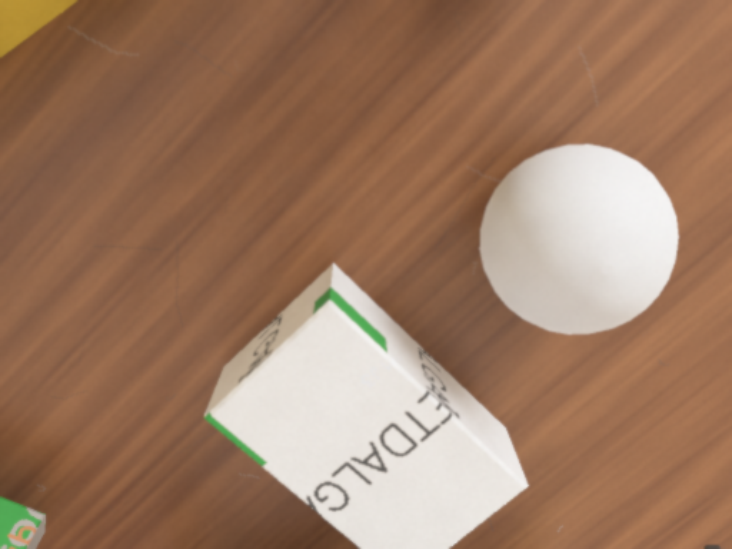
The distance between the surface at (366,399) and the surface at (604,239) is 6.0 cm.
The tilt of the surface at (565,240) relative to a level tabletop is 25°.
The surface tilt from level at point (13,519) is 52°.
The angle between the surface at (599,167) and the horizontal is 61°.
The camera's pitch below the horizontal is 71°.
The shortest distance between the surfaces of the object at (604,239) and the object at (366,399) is 2.5 cm.
